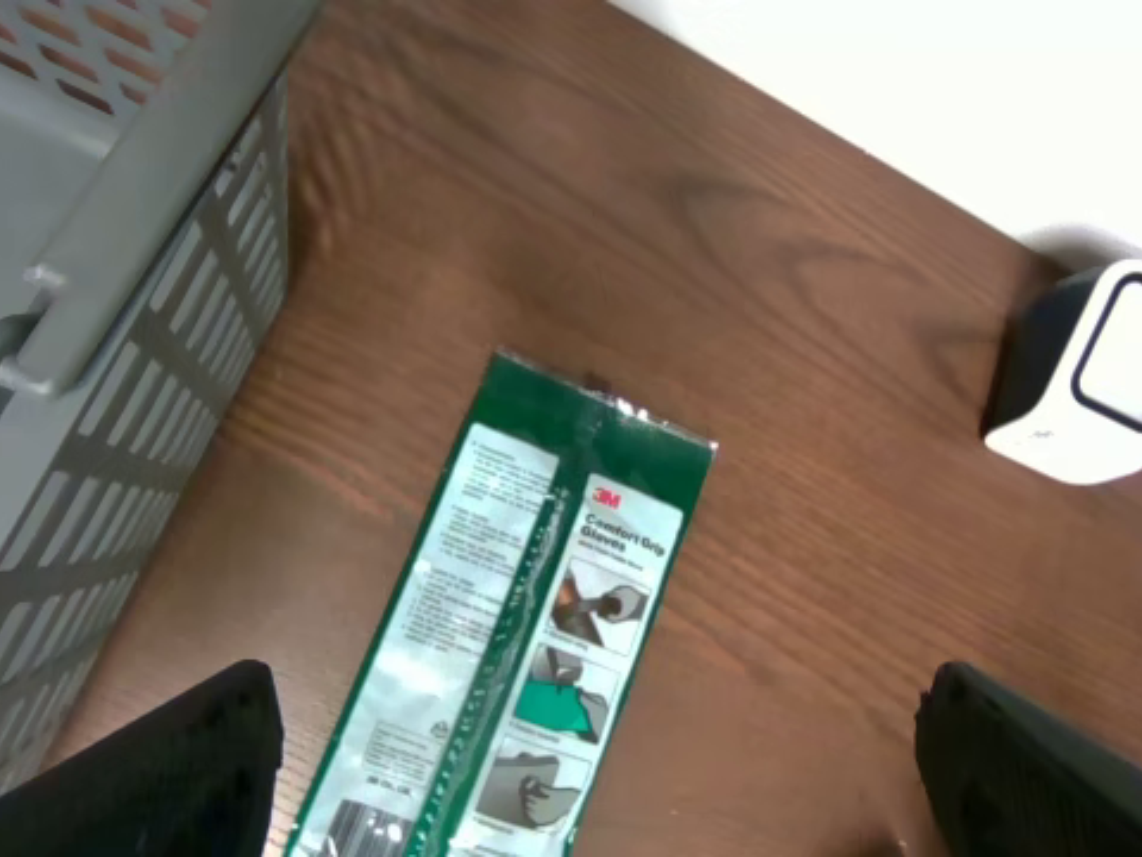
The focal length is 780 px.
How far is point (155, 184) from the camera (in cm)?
14.4
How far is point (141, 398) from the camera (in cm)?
22.7
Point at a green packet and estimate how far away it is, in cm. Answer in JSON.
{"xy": [488, 693], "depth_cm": 39.5}
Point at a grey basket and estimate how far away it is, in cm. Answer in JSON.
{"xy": [60, 127], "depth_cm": 37.3}
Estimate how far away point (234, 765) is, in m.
0.085
